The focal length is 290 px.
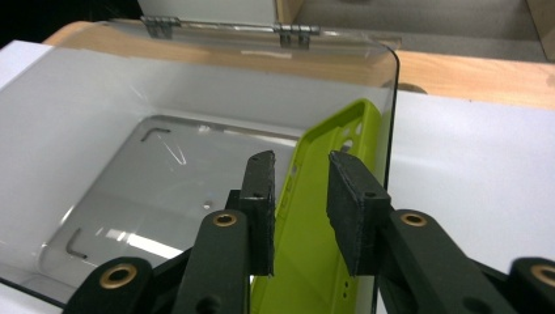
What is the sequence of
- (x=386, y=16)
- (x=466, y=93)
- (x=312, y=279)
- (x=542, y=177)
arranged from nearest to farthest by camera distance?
(x=312, y=279), (x=542, y=177), (x=466, y=93), (x=386, y=16)

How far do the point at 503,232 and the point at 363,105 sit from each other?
12.6cm

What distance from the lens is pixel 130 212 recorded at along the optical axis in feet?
0.742

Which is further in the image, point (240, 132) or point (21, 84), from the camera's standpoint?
point (240, 132)

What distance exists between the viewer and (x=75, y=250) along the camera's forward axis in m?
0.211

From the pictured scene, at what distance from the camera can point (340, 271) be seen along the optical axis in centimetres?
14.1

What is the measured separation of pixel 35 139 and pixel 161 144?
0.302ft

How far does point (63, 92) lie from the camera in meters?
0.210

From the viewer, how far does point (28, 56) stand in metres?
0.392

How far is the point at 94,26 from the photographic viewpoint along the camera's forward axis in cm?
21.4

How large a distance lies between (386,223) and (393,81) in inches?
3.82

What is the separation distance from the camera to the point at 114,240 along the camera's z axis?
213 millimetres

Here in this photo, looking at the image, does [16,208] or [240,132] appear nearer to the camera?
[16,208]

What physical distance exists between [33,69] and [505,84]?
416 mm

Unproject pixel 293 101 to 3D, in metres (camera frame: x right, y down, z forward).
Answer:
(0.014, -0.046, 0.236)

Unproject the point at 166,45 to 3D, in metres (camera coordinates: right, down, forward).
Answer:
(-0.085, -0.086, 0.218)

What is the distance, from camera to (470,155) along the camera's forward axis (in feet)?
0.738

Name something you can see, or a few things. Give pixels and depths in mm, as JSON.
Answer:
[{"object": "green phone case", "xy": [314, 261], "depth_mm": 160}]
